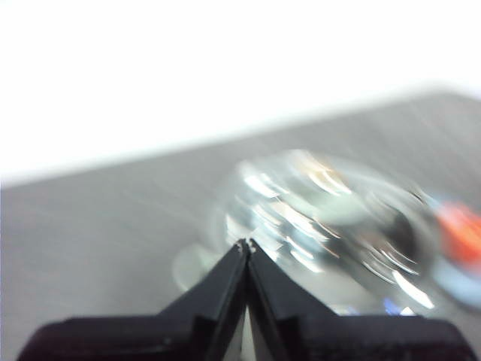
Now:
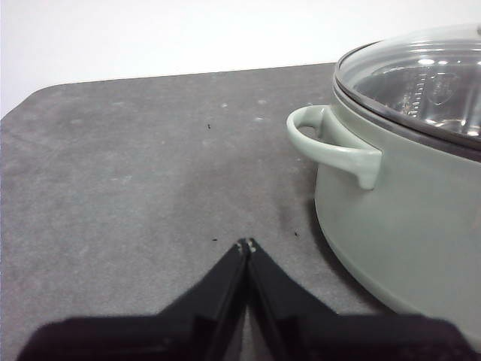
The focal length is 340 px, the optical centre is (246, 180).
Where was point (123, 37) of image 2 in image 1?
[38, 143]
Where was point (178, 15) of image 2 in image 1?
[89, 118]
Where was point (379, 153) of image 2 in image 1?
hidden
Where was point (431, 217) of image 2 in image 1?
hidden
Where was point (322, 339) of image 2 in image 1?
on the gripper
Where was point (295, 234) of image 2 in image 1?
hidden
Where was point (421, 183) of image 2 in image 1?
hidden
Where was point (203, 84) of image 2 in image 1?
[121, 176]
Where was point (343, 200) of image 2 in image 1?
hidden
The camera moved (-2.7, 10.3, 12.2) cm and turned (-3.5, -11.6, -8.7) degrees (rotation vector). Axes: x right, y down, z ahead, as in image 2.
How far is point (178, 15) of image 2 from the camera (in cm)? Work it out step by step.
Match in image 1: (89, 118)
Lens distortion: small
Corrected for the turn = (89, 118) rotated by (3.5, 11.6, 8.7) degrees = (176, 84)
Disparity in y = 84 - 15 = 69 px
Pixels from centre = 84 - 180 = -96 px
Depth = (focal length * move down - pixels from centre * move ahead) / disparity = (340 * 10.3 - (-96) * 12.2) / 69 = (3502 - (-1171.2)) / 69 = 4673.2 / 69 = 67.7 cm
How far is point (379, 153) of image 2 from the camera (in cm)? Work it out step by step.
Match in image 1: hidden, so can't triangulate
Depth: about 18.4 cm
